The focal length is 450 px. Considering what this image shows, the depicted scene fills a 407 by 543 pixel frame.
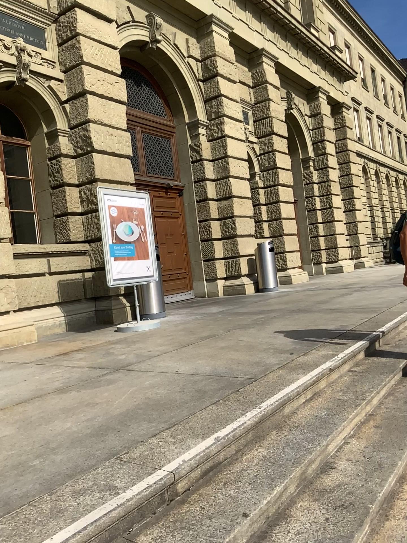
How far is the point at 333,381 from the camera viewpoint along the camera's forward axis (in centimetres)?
332

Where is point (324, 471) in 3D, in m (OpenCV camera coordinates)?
(0.62, 1.04, 2.29)

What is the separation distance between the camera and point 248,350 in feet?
13.1

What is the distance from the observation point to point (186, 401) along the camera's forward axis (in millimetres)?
2768

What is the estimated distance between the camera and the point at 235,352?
394 centimetres

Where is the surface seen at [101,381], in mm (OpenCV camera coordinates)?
(-768, 885, 3451)

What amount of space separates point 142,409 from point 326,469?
1.08 meters

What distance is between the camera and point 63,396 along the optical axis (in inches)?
126

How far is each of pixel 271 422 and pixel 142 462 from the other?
957 millimetres

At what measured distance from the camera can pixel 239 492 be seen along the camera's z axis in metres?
1.90

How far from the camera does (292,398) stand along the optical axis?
9.69ft

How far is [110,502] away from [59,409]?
141 centimetres

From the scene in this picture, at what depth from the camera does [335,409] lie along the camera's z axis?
9.14 feet

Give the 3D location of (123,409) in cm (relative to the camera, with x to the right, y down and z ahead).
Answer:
(-48, 87, 273)

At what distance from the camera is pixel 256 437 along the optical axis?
247 centimetres
